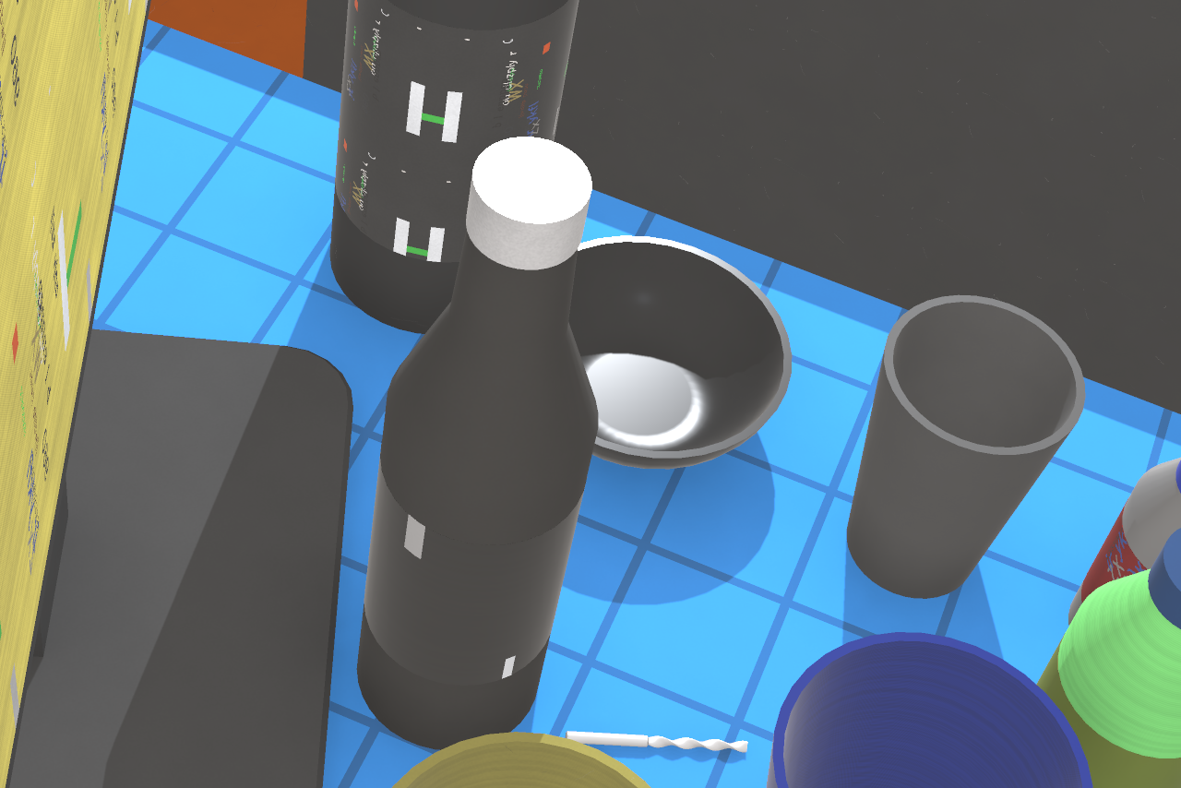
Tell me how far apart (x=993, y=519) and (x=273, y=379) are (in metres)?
0.253

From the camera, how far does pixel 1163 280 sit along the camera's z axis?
123.6 cm

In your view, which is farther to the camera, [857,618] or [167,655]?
[857,618]

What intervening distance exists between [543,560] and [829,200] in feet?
2.210

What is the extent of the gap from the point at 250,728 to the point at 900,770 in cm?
20.1

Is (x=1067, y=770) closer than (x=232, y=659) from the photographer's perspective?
Yes

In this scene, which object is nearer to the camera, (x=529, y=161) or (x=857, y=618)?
(x=529, y=161)

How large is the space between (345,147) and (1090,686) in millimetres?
317

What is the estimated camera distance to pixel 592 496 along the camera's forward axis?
790 mm

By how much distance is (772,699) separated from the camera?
74.8 centimetres

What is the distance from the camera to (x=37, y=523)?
1.929 ft

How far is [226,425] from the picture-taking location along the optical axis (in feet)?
2.542

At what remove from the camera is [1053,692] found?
0.669 meters

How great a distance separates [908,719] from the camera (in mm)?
666

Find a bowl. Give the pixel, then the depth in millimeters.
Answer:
(674, 351), 833 millimeters

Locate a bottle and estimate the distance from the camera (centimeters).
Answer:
(483, 465), 60.7 centimeters

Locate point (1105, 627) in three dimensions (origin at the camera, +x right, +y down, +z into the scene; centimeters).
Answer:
(14.8, 6.7, 64.5)

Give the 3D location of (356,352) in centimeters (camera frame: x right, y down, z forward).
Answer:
(-8.5, -1.5, 81.6)

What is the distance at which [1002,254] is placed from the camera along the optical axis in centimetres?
126.6
